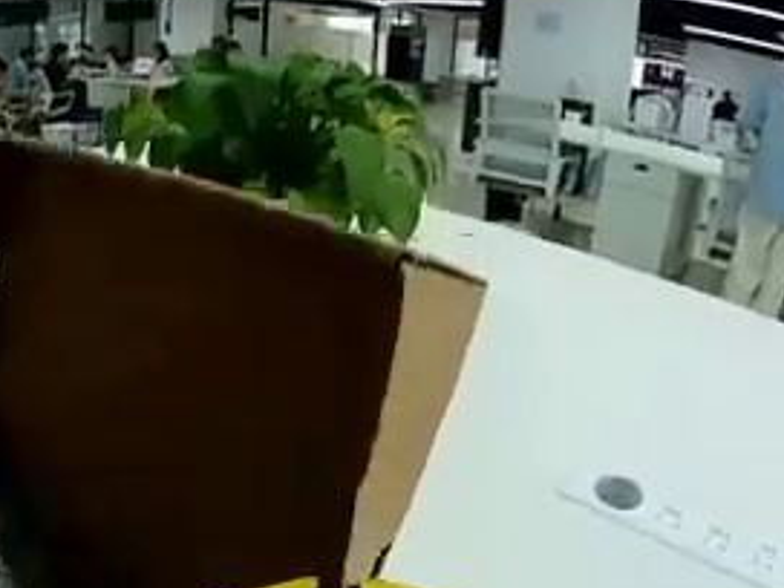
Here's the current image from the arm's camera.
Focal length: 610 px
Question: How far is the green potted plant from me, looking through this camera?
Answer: Around 22.2in.

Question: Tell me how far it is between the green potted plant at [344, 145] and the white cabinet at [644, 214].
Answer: Around 105.4in.

